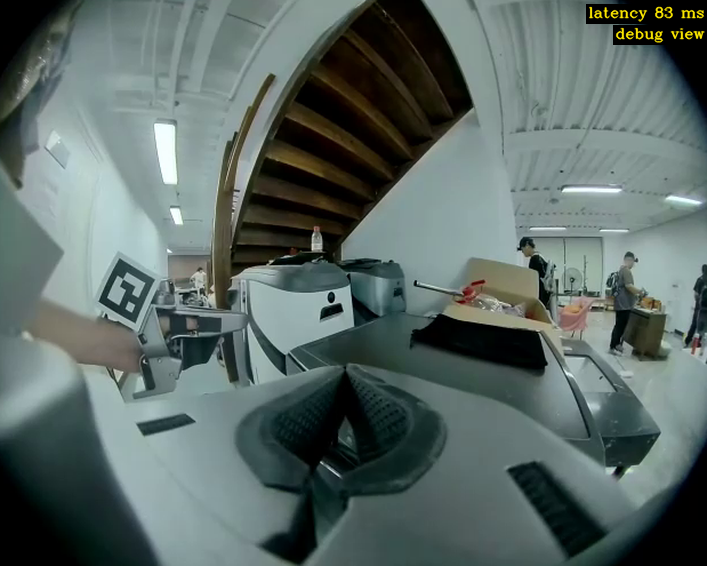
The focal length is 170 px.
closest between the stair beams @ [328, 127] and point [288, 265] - point [288, 265]
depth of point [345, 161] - 122 centimeters
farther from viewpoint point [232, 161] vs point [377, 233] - point [377, 233]
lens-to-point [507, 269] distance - 104 centimeters
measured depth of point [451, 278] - 139 centimeters
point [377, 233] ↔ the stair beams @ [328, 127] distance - 110 centimeters
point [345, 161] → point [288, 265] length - 105 centimeters
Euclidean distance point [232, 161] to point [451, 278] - 210 centimeters
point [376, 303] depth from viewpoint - 125 centimeters
